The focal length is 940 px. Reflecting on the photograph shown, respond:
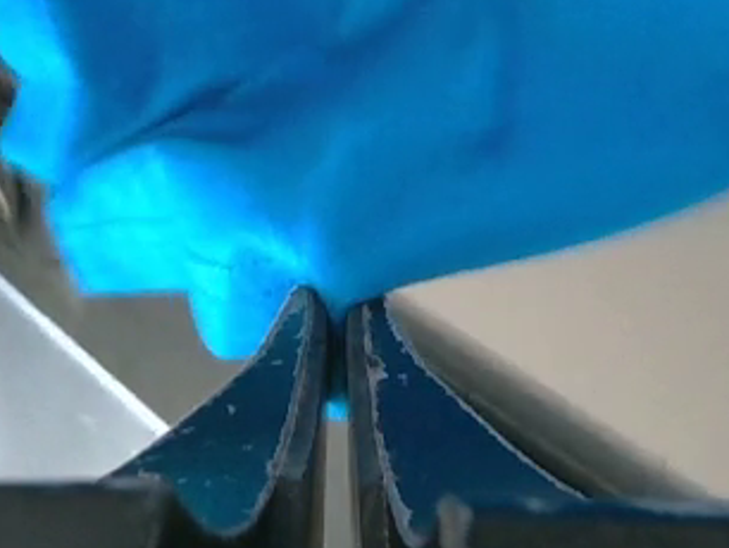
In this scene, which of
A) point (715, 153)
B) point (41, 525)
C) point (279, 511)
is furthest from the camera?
point (715, 153)

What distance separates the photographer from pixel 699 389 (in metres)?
0.264

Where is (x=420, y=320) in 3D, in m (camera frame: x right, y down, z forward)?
(0.019, 0.015, 0.327)

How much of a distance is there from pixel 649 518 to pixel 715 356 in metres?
0.237

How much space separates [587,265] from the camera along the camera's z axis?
0.887 ft

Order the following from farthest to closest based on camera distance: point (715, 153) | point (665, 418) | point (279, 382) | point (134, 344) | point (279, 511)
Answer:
point (134, 344), point (665, 418), point (715, 153), point (279, 382), point (279, 511)

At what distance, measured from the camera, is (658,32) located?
216 millimetres

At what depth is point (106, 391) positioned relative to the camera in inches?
19.91

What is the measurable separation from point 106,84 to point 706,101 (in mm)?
139

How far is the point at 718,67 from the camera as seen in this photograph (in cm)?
21.1

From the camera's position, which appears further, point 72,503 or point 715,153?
point 715,153

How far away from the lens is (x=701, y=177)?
0.214m

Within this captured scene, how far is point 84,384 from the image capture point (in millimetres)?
518

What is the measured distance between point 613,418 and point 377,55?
0.132 metres

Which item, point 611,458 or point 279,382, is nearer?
point 279,382

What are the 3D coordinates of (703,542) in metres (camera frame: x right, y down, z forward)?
(0.012, 0.009, 0.034)

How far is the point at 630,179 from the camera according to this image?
21.1 cm

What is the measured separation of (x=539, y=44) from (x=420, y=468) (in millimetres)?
172

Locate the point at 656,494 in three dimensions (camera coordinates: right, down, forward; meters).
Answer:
(0.089, 0.066, 0.291)

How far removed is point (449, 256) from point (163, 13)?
0.103 meters

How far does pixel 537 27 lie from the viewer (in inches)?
9.14

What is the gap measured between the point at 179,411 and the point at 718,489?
10.40 inches

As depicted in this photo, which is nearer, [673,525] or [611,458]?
[673,525]
